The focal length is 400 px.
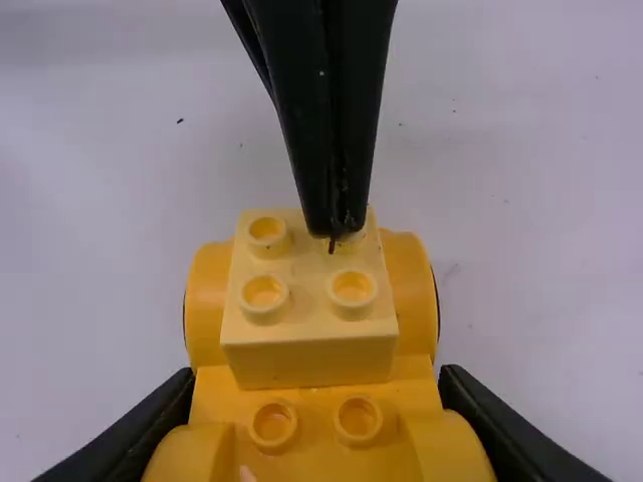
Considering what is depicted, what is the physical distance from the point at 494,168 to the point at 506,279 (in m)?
0.055

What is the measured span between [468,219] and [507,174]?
0.104 ft

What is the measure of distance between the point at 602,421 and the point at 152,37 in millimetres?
292

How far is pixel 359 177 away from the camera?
0.230ft

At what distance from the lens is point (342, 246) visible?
85 millimetres

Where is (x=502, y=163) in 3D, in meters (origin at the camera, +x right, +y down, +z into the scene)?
(0.073, -0.034, 0.160)

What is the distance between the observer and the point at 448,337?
0.113 meters

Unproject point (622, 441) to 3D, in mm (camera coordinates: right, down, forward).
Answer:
(72, 47, 94)

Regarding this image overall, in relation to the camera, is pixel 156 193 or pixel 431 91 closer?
pixel 156 193

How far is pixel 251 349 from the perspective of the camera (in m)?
0.075

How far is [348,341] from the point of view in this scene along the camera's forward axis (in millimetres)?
75

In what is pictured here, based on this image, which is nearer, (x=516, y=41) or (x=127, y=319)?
(x=127, y=319)

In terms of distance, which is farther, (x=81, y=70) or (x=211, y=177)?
(x=81, y=70)

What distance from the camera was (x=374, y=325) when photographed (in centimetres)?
7.5

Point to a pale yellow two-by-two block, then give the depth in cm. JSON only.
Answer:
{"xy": [308, 350], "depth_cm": 7.6}

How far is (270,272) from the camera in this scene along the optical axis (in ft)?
0.260

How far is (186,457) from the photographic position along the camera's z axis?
62 mm

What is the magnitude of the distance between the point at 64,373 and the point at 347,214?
95mm
